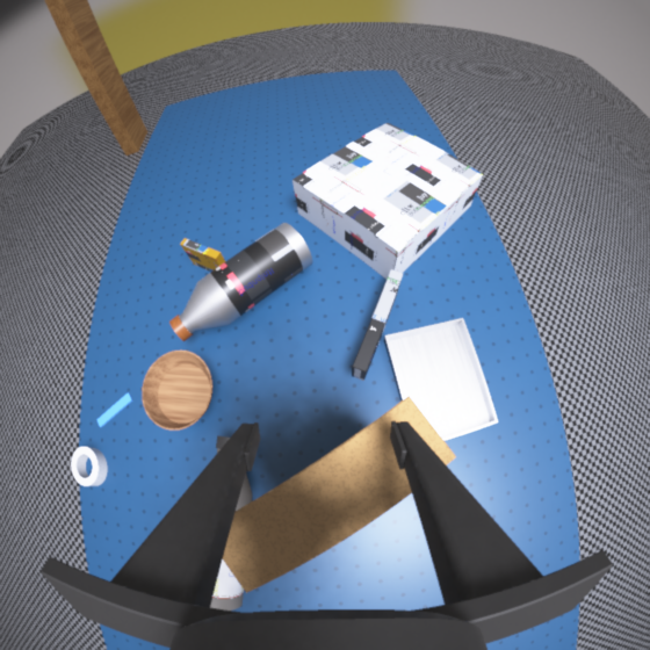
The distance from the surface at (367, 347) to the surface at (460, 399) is 12.2 centimetres.
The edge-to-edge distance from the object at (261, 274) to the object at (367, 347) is 9.1 centimetres.
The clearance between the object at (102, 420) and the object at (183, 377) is 4.0 centimetres.
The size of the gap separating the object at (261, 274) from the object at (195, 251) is 0.8 centimetres.
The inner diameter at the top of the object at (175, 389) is 8.9 centimetres.
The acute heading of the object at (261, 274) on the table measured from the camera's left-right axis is 39°.
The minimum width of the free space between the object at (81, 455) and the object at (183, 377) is 10.3 centimetres.
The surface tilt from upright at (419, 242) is 0°.
